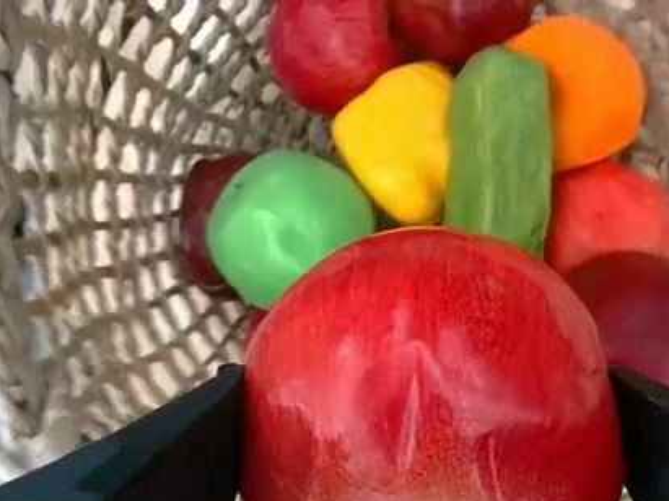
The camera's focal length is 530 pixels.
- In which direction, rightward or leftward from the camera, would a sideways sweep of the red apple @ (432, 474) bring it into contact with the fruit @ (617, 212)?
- rightward
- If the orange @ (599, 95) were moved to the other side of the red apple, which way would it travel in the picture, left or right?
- left
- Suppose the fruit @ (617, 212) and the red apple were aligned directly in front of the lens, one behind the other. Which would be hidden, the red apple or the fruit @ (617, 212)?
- the fruit
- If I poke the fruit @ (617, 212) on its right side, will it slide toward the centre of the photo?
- yes
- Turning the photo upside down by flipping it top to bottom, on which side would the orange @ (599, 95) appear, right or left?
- right
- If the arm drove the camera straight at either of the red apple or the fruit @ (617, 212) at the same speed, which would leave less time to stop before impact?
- the red apple
